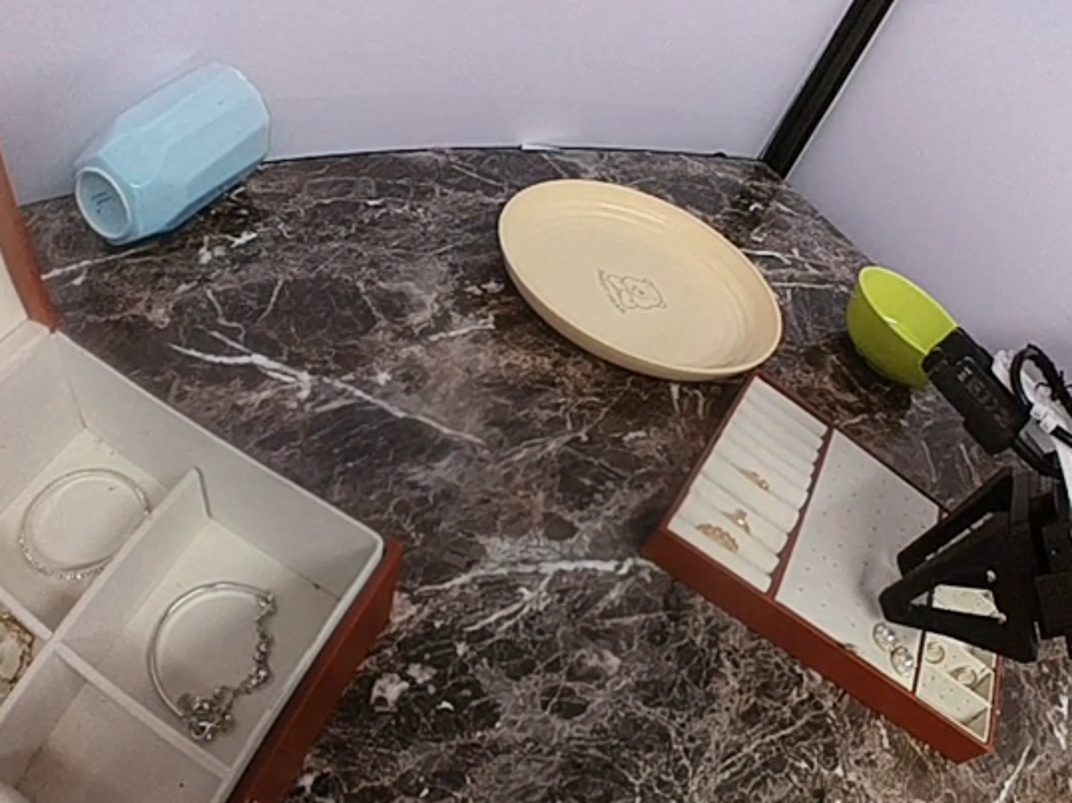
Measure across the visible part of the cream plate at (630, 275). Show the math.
Physical span ≈ 19.7 cm
Edges: (502, 213), (775, 350)
Span in the image = √((775 - 502)² + (350 - 213)²) = 305 px
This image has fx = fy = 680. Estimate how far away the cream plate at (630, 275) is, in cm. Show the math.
Distance = focal length × physical span / span in the image = 680 × 19.7 / 305 = 43.9 cm
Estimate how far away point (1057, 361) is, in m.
0.598
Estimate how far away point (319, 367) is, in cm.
32.0
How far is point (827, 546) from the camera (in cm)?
33.9
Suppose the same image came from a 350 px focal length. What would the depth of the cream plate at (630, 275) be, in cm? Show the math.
Distance = focal length × physical span / span in the image = 350 × 19.7 / 305 = 22.6 cm
